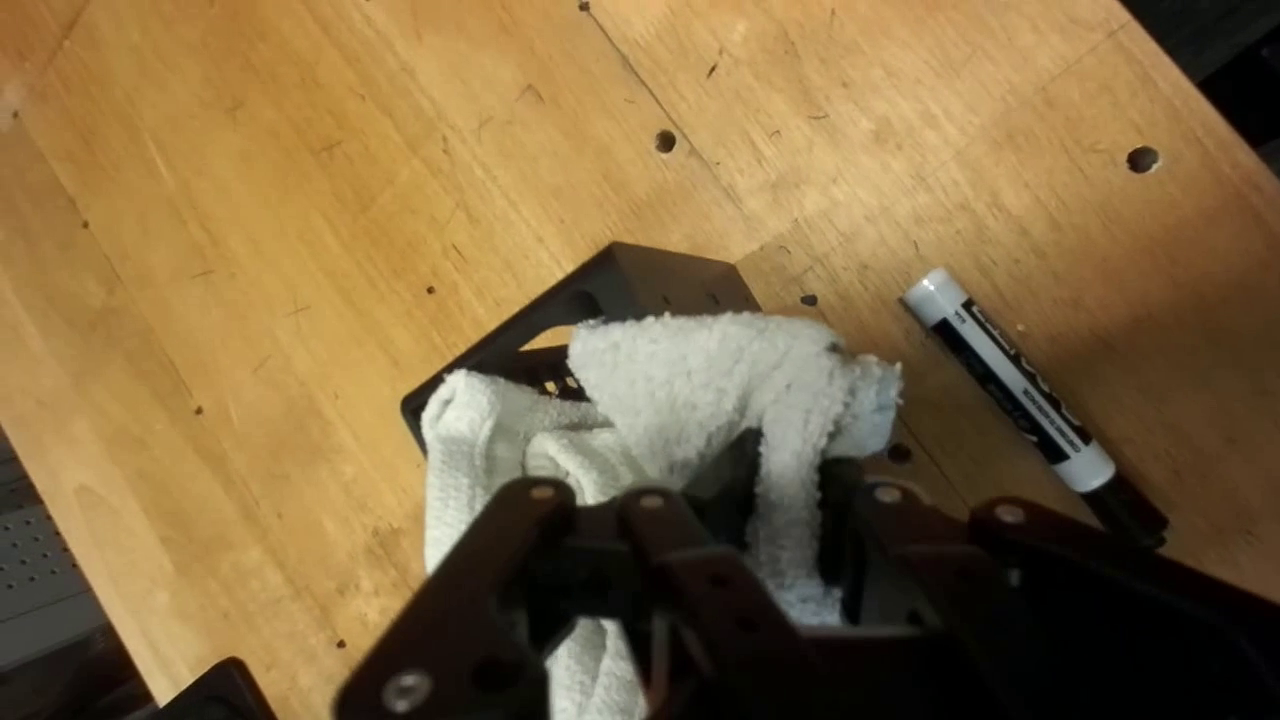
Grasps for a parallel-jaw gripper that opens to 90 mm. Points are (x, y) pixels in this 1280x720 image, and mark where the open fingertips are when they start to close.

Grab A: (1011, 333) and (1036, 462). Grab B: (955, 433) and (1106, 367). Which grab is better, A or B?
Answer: B

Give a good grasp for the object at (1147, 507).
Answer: [[982, 435], [1077, 369]]

